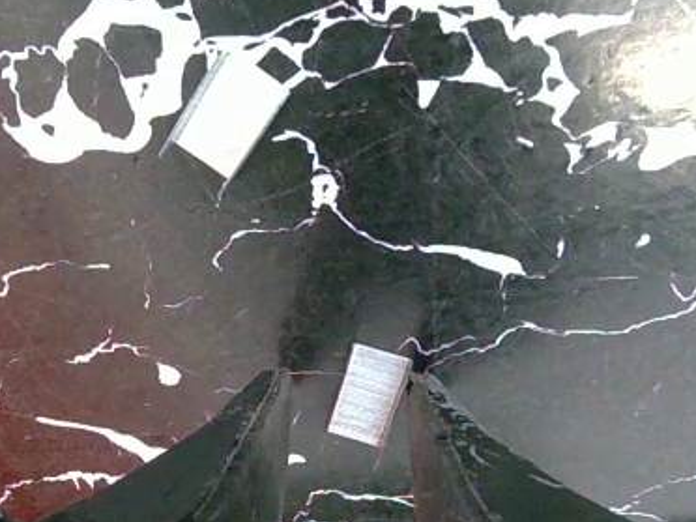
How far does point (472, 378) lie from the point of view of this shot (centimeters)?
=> Approx. 14.7 centimeters
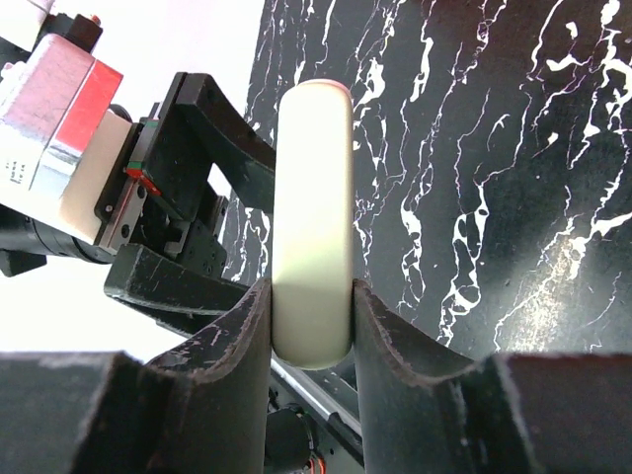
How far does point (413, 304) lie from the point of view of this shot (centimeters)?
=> Approx. 33.1 centimeters
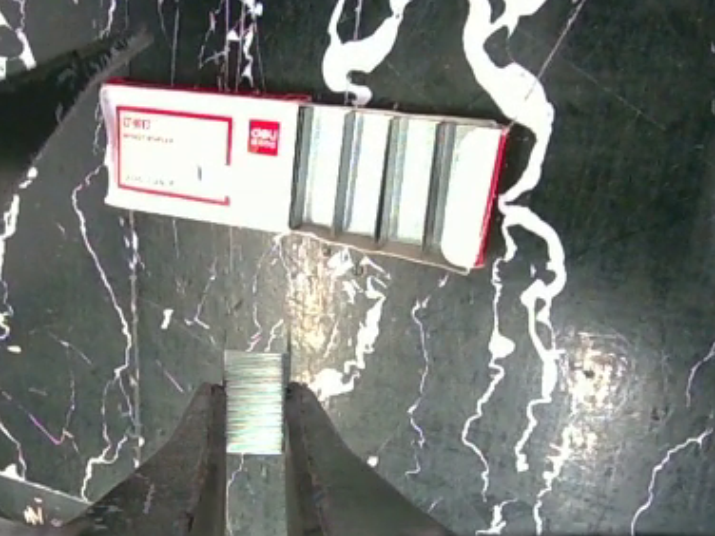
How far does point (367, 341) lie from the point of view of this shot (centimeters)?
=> Approx. 23.6 centimeters
